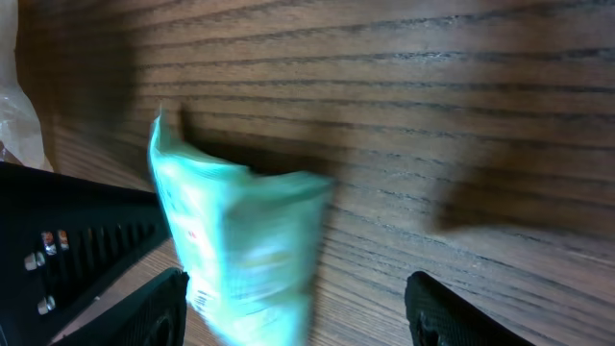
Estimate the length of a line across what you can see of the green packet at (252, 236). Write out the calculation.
Real span ≈ 6.2 cm
Endpoints: (169, 223), (318, 247)
Span in pixels = √((318 - 169)² + (247 - 223)²) = 151 px
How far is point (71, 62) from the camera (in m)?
0.16
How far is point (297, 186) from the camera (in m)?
0.12
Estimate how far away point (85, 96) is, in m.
0.17
